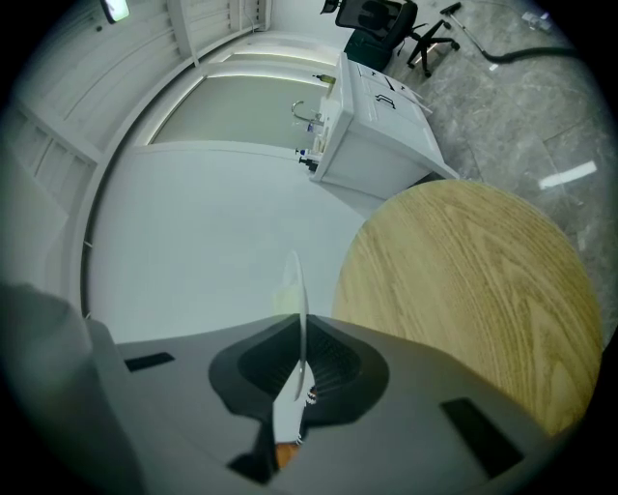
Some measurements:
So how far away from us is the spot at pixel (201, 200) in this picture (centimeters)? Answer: It's 77.2 cm away.
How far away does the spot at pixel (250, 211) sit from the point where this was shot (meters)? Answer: The camera is 0.818 m from the spot at pixel (250, 211).
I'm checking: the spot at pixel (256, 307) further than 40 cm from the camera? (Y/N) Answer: Y
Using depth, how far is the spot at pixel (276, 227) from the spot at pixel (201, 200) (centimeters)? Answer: Looks like 51.8 cm.
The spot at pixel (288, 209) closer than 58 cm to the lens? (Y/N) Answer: N
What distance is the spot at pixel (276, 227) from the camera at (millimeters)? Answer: Its depth is about 832 mm.
